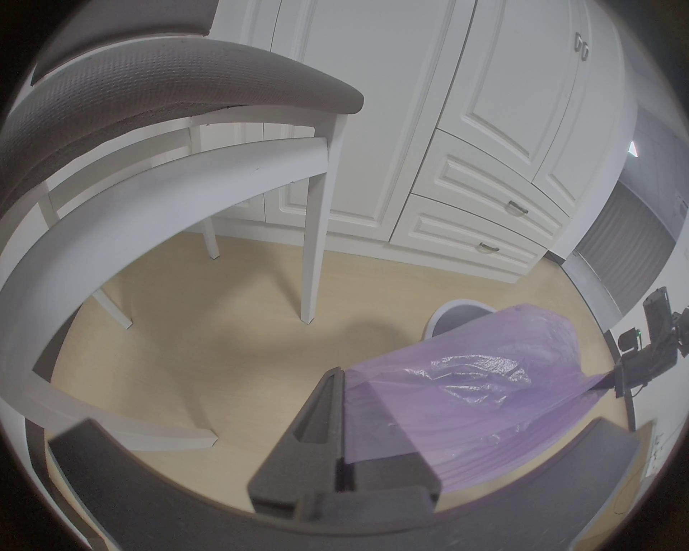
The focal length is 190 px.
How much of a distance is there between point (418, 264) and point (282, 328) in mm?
535

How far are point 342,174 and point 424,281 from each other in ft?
1.48

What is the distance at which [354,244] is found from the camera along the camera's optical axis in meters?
0.62

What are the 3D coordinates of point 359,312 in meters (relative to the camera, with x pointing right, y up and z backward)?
(0.043, -0.098, -0.495)

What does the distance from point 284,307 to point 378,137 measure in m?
0.48

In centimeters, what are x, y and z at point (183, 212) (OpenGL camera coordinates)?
(-8.6, 3.4, -7.8)

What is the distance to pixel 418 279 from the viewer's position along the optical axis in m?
0.64

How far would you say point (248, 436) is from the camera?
0.820 feet

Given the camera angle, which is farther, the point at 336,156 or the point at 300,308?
the point at 300,308

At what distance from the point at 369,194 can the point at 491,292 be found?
0.68 metres

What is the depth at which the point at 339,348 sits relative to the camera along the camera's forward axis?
414mm

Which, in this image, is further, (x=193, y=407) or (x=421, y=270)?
(x=421, y=270)

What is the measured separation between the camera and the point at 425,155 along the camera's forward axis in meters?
0.40

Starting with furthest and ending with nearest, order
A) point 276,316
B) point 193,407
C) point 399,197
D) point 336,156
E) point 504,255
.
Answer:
point 504,255
point 399,197
point 276,316
point 193,407
point 336,156

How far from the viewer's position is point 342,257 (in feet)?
2.09

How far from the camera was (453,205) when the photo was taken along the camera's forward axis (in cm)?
49.3

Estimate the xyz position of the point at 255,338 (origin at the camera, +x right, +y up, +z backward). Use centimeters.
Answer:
(-20.0, -14.1, -38.6)

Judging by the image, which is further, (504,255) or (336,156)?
(504,255)

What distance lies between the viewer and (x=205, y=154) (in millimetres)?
75

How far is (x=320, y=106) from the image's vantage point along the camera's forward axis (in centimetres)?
10.3

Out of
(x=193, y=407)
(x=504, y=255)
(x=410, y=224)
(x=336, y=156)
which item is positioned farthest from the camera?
(x=504, y=255)

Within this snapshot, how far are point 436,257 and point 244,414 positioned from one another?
0.74m

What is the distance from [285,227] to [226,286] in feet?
0.83
